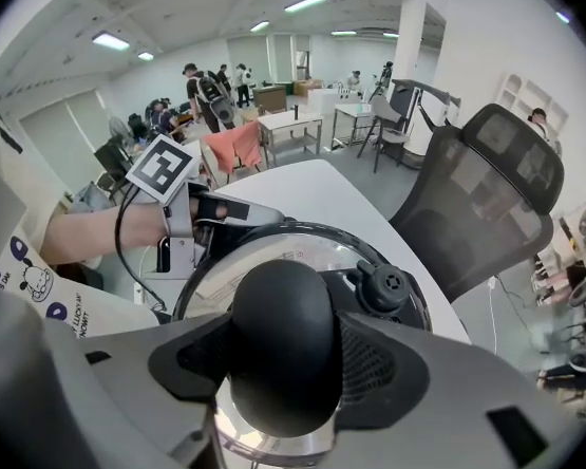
- the point at (259,166) camera range: 211 centimeters
- the point at (403,260) depth estimate: 37 centimeters
- depth margin the point at (375,110) over the point at (361,343): 133 centimeters
- the point at (273,118) z-depth: 173 centimeters
- the point at (404,264) or the point at (226,326) farther away: the point at (404,264)
- distance between the point at (273,118) and the point at (404,264): 210 centimeters
